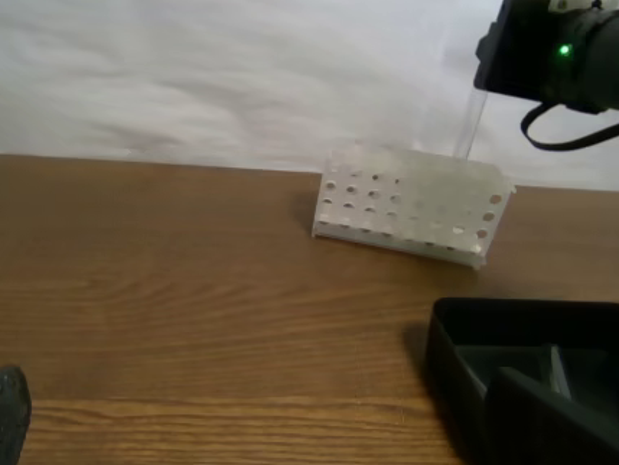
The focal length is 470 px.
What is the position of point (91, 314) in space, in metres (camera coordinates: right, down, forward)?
(-0.172, 0.065, 0.352)

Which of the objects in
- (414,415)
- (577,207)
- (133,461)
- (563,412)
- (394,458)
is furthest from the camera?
(577,207)

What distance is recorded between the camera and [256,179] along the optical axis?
0.612 m

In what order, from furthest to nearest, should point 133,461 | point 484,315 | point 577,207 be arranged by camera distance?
point 577,207
point 484,315
point 133,461

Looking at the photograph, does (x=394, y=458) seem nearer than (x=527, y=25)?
Yes

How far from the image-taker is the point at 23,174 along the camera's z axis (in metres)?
0.531

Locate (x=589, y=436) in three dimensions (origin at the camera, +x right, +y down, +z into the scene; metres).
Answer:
(0.040, 0.030, 0.073)

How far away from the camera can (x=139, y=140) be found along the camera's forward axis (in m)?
0.590

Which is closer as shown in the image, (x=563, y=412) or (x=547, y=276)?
(x=563, y=412)

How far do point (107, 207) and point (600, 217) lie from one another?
63.2cm

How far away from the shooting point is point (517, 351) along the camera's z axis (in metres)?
0.394

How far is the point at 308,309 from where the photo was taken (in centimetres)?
40.2

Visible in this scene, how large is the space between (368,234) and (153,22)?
1.134 ft

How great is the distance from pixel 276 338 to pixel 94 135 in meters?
0.389

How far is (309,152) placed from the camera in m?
0.638

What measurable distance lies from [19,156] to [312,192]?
0.386 m

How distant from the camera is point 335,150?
1.606ft

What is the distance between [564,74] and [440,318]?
184 mm

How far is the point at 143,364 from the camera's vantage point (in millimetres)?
319

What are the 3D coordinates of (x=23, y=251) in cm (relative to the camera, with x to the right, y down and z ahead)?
(-26.4, 1.8, 40.4)

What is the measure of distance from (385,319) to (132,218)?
278 mm

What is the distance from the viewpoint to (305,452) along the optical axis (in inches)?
11.28

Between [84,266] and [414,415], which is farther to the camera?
[84,266]
